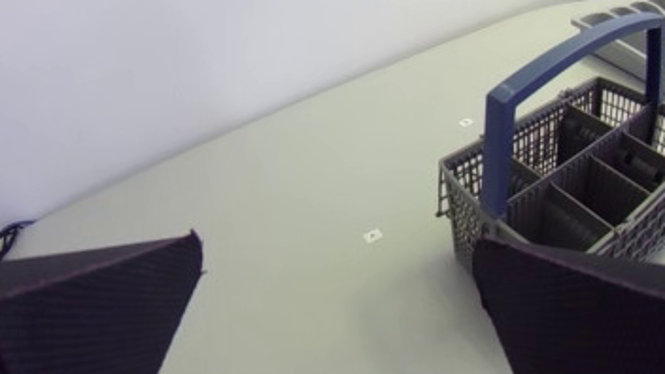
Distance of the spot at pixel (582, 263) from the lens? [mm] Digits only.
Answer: 65
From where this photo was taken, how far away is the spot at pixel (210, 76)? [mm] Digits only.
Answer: 693
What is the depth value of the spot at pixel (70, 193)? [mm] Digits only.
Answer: 695
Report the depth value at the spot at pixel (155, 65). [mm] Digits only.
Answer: 646
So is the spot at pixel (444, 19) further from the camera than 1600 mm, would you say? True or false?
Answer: False
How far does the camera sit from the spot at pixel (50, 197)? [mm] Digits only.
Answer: 682
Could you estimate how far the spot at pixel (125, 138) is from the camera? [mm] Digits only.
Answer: 689
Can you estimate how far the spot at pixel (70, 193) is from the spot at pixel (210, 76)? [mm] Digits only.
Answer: 349
